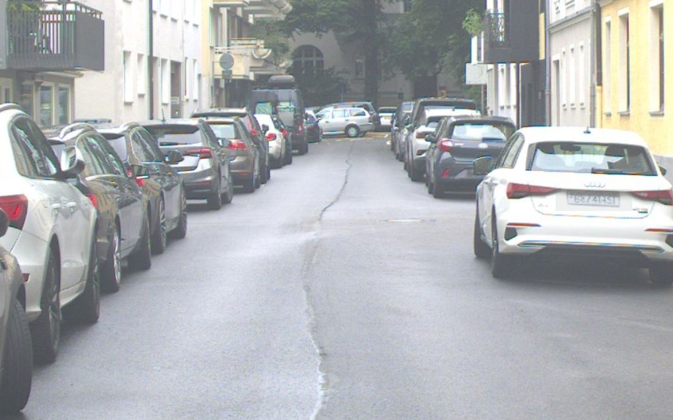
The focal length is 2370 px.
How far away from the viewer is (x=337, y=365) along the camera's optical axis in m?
14.6

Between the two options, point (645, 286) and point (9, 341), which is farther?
point (645, 286)

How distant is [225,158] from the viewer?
36.9m

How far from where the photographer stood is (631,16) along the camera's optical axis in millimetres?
51121

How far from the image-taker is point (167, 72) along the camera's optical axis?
231 ft

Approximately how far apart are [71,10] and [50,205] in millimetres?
36606

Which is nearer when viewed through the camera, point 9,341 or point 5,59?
point 9,341

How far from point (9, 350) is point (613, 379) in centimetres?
452

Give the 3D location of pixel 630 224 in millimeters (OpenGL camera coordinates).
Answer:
(2700, -130, -21666)

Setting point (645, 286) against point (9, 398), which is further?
point (645, 286)

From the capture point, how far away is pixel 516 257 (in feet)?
73.4

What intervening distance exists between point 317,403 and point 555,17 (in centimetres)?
5758

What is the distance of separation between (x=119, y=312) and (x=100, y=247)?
2.54 feet

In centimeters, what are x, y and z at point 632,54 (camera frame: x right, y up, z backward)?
(652, 342, -5196)

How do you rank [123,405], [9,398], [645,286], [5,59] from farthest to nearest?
1. [5,59]
2. [645,286]
3. [123,405]
4. [9,398]

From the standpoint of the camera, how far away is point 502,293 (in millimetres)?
20209

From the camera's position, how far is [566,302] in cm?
1980

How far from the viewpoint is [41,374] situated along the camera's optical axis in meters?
11.9

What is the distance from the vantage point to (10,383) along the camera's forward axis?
37.3ft

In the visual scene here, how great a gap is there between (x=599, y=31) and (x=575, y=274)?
3546 cm

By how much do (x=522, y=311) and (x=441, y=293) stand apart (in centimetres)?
137

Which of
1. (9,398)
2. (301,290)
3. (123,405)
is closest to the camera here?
(9,398)

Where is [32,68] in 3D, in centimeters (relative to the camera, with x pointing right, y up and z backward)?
(-566, 262, -4419)
